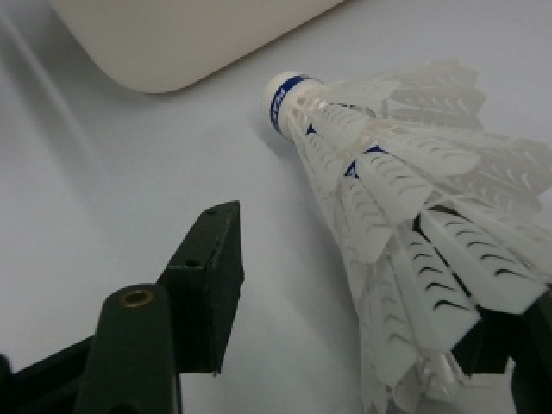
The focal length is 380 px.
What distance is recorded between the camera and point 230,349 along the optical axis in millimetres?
120

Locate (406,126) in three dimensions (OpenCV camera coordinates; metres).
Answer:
(0.030, -0.018, 0.085)

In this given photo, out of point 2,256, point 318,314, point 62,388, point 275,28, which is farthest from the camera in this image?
point 275,28

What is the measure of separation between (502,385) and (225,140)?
13.3 centimetres

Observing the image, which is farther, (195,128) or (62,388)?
(195,128)

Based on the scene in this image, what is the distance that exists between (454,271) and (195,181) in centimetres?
11.5

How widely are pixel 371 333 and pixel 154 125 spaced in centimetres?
14.6

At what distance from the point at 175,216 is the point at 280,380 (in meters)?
0.073

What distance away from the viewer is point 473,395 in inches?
3.59

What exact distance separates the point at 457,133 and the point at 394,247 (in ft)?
0.093

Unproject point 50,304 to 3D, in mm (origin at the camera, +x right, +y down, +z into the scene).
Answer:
(-80, 35, 137)

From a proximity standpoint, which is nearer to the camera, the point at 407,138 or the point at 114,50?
the point at 407,138

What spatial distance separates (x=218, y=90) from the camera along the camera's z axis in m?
0.186

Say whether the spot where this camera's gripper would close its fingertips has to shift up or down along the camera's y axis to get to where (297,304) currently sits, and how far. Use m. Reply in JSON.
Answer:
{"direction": "down", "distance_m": 0.026}

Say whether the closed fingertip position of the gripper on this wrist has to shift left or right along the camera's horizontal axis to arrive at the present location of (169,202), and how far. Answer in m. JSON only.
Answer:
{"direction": "left", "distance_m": 0.057}

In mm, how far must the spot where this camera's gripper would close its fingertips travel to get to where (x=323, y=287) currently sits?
25

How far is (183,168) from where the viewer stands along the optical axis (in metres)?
0.162

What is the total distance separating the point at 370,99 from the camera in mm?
94

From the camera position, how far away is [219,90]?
18.5cm

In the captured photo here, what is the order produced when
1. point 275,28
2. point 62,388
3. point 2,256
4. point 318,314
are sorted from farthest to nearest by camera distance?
1. point 275,28
2. point 2,256
3. point 318,314
4. point 62,388

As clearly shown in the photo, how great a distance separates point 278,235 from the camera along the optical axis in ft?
0.454

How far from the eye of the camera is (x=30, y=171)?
6.82 inches

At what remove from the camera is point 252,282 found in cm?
13.0

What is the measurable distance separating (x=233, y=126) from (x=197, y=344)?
0.116m

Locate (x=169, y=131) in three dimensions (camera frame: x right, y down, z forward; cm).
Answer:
(-4.9, -3.4, 17.5)

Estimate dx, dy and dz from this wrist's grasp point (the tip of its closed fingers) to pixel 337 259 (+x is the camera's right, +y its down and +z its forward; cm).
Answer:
(0.7, 1.2, 1.9)

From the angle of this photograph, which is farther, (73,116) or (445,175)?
(73,116)
